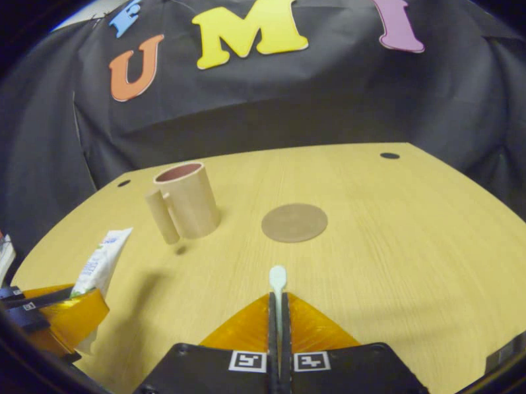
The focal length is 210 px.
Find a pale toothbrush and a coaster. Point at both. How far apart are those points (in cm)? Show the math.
Pale toothbrush: pixel (277, 283), depth ≈ 14.0 cm
Coaster: pixel (295, 223), depth ≈ 29.8 cm
Gap across the image ≈ 4.0 cm
Depth gap = 29.8 - 14.0 = 15.8 cm
Distance = √(gap across the image² + depth gap²) = √(4.0² + 15.8²) = 16.3 cm
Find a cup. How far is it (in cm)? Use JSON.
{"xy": [185, 201], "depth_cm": 26.5}
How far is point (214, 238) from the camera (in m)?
0.286
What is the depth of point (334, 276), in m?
0.207
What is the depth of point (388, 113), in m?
0.537
